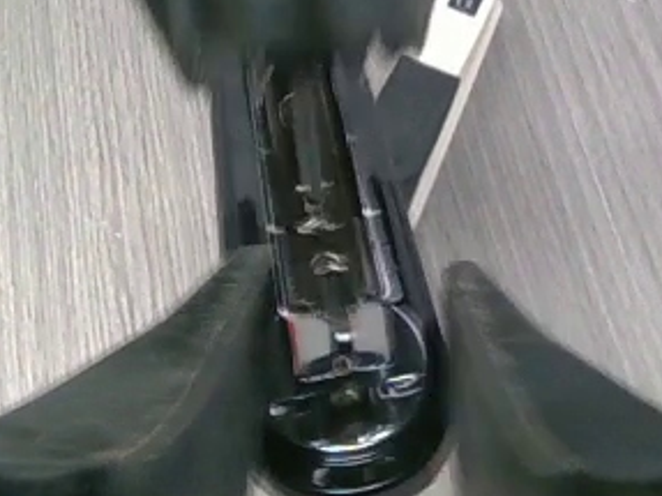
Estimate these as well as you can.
Quick one: depth of the point at (x=483, y=409)? I need it in centimeters.
Answer: The point at (x=483, y=409) lies at roughly 8.5 cm from the camera.
How far does the camera sit from the point at (x=287, y=430)? I need it in centimeters.
Answer: Along the camera's viewing axis, the point at (x=287, y=430) is 13.2 cm out.
What's the straight distance from the point at (x=598, y=298) over to the point at (x=287, y=430)? I need it in centimeters.
Answer: The straight-line distance between the point at (x=598, y=298) and the point at (x=287, y=430) is 26.9 cm.
From where this photo was taken, how far away is the point at (x=155, y=104)? I need it in centimeters.
Answer: The distance from the camera to the point at (x=155, y=104) is 39.6 cm.
Tell me how much more distant the point at (x=644, y=63) is than the point at (x=282, y=354). I need it in centimeters.
Answer: The additional distance from the camera to the point at (x=644, y=63), beyond the point at (x=282, y=354), is 28.5 cm.
What's the depth to the point at (x=598, y=298)? I need it in centimeters.
Answer: The camera sees the point at (x=598, y=298) at a depth of 37.4 cm.
Using depth, how far is the point at (x=282, y=354) from the point at (x=619, y=95)? I need it in centimeters.
Answer: The real-world distance between the point at (x=282, y=354) and the point at (x=619, y=95) is approximately 32.4 cm.
